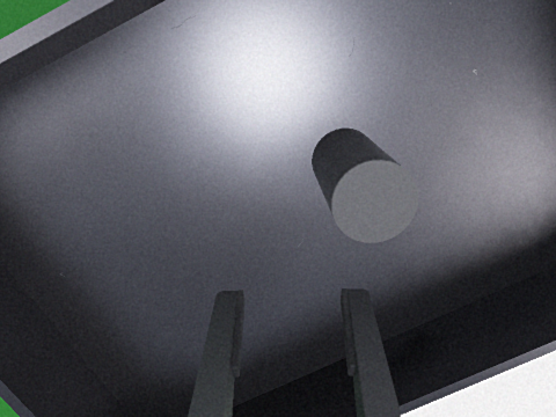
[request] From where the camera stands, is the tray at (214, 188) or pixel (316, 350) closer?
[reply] the tray at (214, 188)
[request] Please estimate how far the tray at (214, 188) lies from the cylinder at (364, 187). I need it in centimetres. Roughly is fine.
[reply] around 8 cm
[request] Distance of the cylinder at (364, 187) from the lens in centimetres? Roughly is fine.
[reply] around 13 cm
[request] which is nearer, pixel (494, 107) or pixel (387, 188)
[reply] pixel (387, 188)
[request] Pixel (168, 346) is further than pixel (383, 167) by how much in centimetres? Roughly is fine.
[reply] around 8 cm
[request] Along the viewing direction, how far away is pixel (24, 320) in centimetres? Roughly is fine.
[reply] around 19 cm
